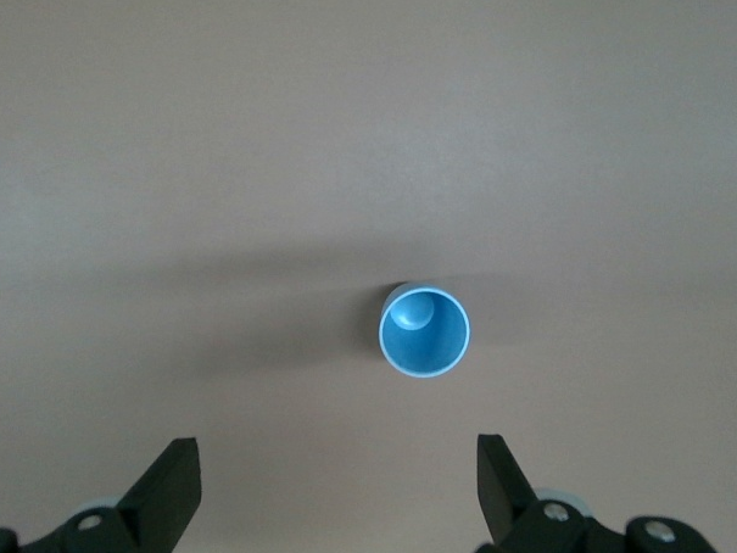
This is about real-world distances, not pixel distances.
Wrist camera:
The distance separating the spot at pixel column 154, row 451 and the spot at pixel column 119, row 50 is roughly forty-three centimetres.
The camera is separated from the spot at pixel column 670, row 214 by fifty centimetres.
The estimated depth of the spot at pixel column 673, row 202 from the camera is fifty centimetres.
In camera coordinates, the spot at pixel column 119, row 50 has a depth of forty-seven centimetres.
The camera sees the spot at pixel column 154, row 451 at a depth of fifty-three centimetres.
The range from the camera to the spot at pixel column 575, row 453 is fifty-four centimetres.
